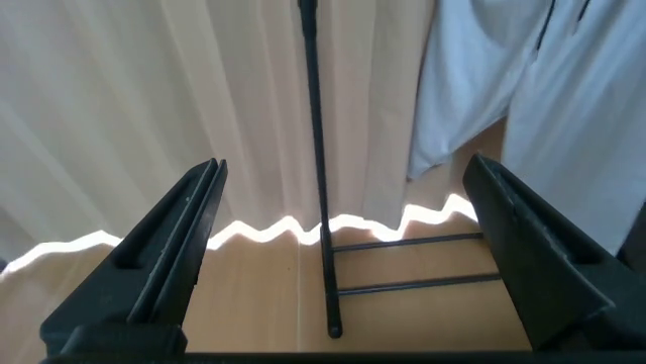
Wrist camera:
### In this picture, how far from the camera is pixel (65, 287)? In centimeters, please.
116.2cm

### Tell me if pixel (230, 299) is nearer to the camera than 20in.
No

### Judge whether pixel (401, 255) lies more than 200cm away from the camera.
No

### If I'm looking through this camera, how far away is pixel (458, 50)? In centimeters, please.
75.3cm

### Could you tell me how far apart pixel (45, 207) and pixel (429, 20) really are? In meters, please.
1.326m

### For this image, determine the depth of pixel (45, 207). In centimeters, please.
111.8cm

